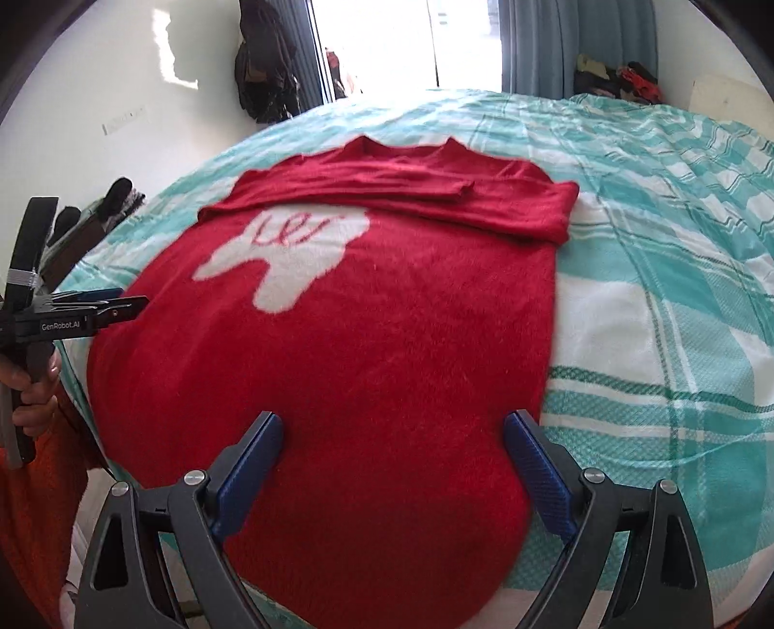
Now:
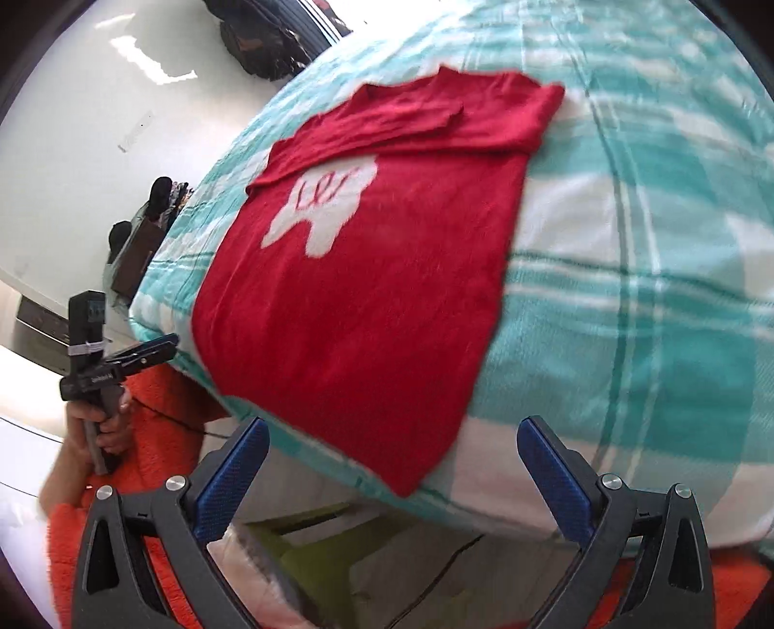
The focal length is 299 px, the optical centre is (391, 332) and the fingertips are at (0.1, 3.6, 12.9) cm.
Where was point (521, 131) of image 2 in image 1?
[549, 221]
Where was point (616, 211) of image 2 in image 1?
[652, 325]
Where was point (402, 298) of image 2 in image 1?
[411, 403]
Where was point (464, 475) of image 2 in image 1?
out of view
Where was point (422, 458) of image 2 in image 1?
out of view
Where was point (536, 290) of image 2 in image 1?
[591, 416]
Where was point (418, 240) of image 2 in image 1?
[431, 322]
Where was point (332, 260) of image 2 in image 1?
[295, 320]
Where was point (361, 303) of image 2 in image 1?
[340, 397]
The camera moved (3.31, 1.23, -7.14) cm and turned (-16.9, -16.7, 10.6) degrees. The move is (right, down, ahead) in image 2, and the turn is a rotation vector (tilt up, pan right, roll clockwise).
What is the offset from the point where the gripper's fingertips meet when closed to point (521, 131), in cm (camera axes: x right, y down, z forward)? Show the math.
In image 1: (549, 221)
Lens distortion: large, but it has little effect on this depth
With the camera's turn undone = (549, 221) rotated by (16.9, 16.7, -10.6) degrees = (696, -2)
Disparity in x = 696 - 521 = 175 px
Pixels from centre = 696 - 391 = 305 px
Depth = (focal length × move right - pixels from centre × move ahead) / disparity = (299 × 3.31 - 305 × (-7.14)) / 175 = (989.69 - (-2177.7)) / 175 = 3167.39 / 175 = 18.1 cm
Right of the camera ≈ 10.4 cm
Down from the camera ≈ -16.0 cm
Offset = (right, down, depth) - fingertips = (10.4, -16.0, 18.1) - (0.1, 3.6, 12.9) = (10.3, -19.6, 5.2) cm
Between the fingers? no
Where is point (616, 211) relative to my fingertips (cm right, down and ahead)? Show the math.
In image 1: (652, 325)
Lens distortion: too large to triangulate
Depth ≈ 13.9 cm
Right of the camera ≈ 14.4 cm
Down from the camera ≈ -7.8 cm
Offset = (right, down, depth) - fingertips = (14.4, -7.8, 13.9) - (0.1, 3.6, 12.9) = (14.3, -11.4, 1.0) cm
Between the fingers? no
